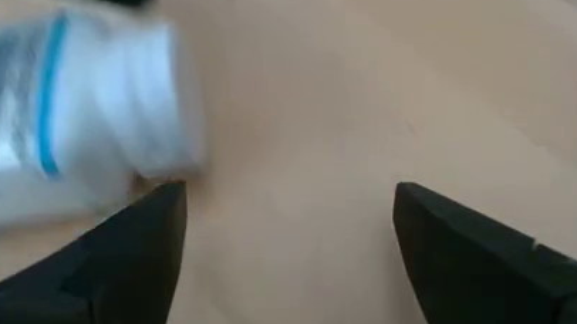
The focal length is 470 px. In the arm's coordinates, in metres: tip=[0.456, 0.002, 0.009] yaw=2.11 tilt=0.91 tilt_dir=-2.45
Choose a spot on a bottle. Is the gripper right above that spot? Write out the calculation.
Bottle: pixel (13, 135)
Spot straight below the gripper: (303, 224)
Gap right in the image: about -0.060 m
Gap up in the image: about 0.010 m
Image right, in the arm's axes = (cos(yaw), sin(yaw)) = (cos(2.11), sin(2.11)) = (-0.513, 0.858)
Image up, in the arm's axes = (-sin(yaw), cos(yaw)) = (-0.858, -0.513)
Move = gap right * image right + gap up * image up = -0.060 * (-0.513, 0.858) + 0.010 * (-0.858, -0.513) = (0.022, -0.057) m
Goal = tip + move = (0.456, 0.002) + (0.022, -0.057) = (0.478, -0.055) m
Length of the move = sqrt(0.022^2 + (-0.057)^2) = 0.061 m
Lined up (within 0.02 m)? 0.061 >= 0.02, so no
